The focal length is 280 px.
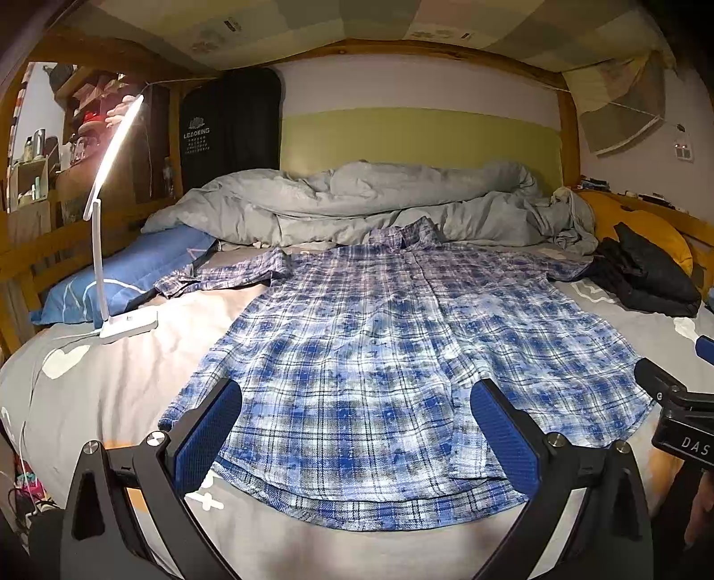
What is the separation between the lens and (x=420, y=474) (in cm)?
19.1

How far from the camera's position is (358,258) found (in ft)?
2.349

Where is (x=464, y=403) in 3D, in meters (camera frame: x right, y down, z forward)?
(0.101, 0.097, 0.230)

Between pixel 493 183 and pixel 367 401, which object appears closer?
pixel 367 401

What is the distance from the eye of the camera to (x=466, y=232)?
83.9 cm

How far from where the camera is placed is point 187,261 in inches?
27.43

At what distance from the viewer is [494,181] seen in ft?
2.955

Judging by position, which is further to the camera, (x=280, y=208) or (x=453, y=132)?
(x=453, y=132)

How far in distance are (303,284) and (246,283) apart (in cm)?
13.3

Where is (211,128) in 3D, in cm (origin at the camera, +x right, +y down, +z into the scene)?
(-72.0, -85.2, 102.4)

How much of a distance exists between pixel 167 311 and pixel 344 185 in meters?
0.717

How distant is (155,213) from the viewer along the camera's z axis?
3.087 ft

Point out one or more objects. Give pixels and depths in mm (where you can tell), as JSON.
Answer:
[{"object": "crumpled grey duvet", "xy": [379, 200], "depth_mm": 859}, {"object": "lit white desk lamp", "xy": [97, 245]}, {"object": "blue pillow", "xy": [125, 277], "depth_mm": 466}, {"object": "grey bed sheet", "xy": [111, 393]}]

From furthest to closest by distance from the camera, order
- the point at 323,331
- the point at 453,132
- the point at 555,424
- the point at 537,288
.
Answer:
the point at 453,132, the point at 537,288, the point at 323,331, the point at 555,424

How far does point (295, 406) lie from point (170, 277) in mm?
529

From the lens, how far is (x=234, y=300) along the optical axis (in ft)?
1.613

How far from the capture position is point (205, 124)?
3.314 ft

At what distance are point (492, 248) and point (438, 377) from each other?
0.628m
